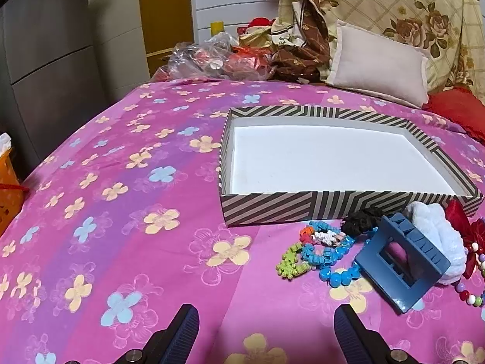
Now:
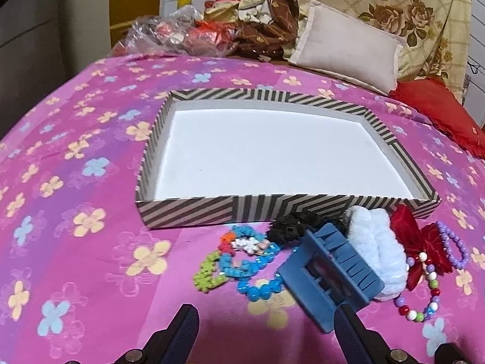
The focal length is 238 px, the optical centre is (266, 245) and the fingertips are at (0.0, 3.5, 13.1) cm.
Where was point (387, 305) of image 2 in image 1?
[449, 290]
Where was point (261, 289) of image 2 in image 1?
[342, 275]
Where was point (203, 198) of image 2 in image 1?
[285, 193]
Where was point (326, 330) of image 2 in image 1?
[403, 311]
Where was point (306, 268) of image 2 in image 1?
[380, 255]
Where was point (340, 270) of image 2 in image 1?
[415, 248]
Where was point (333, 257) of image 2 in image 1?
[408, 237]
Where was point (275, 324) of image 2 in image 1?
[355, 308]
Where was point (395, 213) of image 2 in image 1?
[447, 207]
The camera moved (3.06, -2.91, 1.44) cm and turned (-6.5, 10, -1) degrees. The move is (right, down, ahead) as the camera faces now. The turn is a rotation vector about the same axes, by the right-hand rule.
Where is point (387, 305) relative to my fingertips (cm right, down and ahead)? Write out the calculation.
Same point in image 1: (449, 290)
Lens distortion: too large to triangulate
Estimated depth ~ 18.8 cm
Right of the camera ~ 10.8 cm
Down from the camera ~ 5.3 cm
From the fingertips = (right, down, depth) - fingertips = (10.8, 5.3, 18.8) - (0.0, 3.5, 13.1) = (10.8, 1.8, 5.7) cm
Would the fingertips close on that exact spot? no
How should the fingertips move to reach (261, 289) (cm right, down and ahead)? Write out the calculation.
Same point in image 1: (342, 275)
Lens distortion: small
Corrected for the turn = (342, 275) rotated by (6.5, -10, 1) degrees = (298, 248)
Disparity in y = 248 - 289 = -41 px
Pixels from centre = 248 - 245 = 3 px
Depth = (focal length * move down - pixels from centre * move ahead) / disparity = (238 * (-2.91) - 3 * 1.44) / (-41) = (-692.58 - 4.32) / (-41) = -696.9 / (-41) = 17.0 cm
Right of the camera = (x - centre x) * depth / focal length = (261 - 266) * 17.0 / 238 = -0.4 cm
Down from the camera = (y - centre y) * depth / focal length = (289 - 245) * 17.0 / 238 = 3.1 cm
From the fingertips = (right, down, depth) - fingertips = (-0.4, 3.1, 17.0) - (0.0, 3.5, 13.1) = (-0.4, -0.4, 3.9) cm
Would the fingertips close on that exact spot? no
